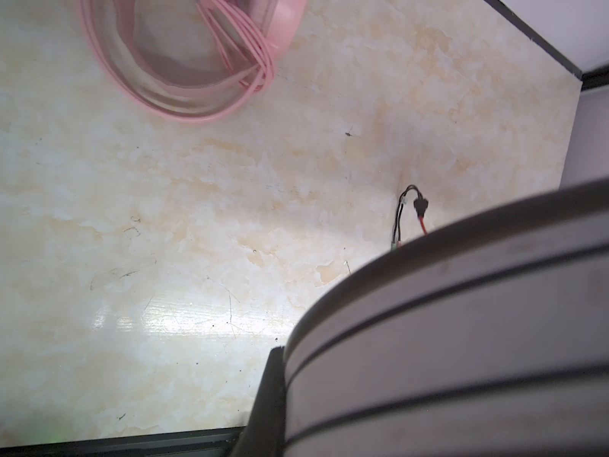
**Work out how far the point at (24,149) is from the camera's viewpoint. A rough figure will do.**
9 in

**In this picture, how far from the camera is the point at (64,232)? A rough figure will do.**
10 in

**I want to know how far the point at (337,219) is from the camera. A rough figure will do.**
15 in

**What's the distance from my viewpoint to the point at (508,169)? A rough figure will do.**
21 in

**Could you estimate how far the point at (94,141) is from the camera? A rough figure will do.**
10 in

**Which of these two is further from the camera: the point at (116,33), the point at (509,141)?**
the point at (509,141)

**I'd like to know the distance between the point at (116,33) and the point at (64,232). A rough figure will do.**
8 in

